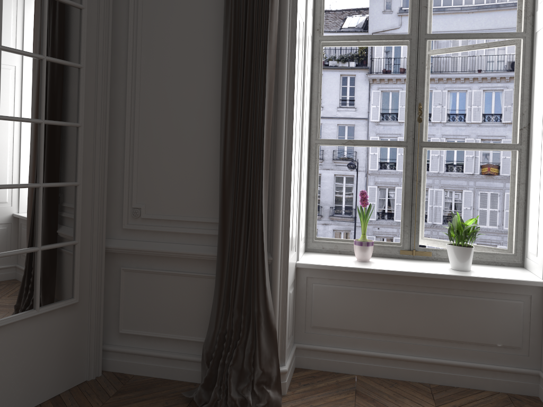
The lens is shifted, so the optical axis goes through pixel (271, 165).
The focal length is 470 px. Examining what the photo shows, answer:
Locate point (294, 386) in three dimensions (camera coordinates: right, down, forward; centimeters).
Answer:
(14, 132, 279)

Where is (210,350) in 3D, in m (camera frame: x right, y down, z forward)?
(-0.35, 1.05, 2.66)

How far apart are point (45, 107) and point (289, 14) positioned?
1.42 meters

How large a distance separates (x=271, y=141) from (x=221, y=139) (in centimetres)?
29

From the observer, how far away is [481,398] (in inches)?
107

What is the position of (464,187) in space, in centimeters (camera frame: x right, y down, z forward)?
(240, 27, 584)

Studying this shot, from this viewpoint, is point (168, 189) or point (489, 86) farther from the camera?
point (489, 86)

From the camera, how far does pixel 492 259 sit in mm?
3115

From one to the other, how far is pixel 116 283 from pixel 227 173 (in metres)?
1.03

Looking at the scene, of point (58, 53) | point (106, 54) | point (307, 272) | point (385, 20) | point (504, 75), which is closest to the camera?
point (58, 53)

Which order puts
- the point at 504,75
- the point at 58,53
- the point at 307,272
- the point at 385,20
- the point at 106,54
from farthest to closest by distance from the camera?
the point at 385,20 → the point at 504,75 → the point at 307,272 → the point at 106,54 → the point at 58,53

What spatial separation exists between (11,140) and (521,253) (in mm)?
3104

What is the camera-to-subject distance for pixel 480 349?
9.34ft

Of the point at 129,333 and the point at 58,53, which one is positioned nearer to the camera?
the point at 58,53

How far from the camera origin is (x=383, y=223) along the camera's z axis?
607 cm

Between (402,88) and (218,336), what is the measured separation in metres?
4.36

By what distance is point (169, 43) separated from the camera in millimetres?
2848

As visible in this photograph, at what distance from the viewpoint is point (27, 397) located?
2.43m

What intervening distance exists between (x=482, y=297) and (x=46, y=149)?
2647 millimetres

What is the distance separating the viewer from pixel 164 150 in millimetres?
2861

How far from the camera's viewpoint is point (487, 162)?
5742 mm

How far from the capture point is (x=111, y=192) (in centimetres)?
293

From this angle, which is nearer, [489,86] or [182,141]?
[182,141]
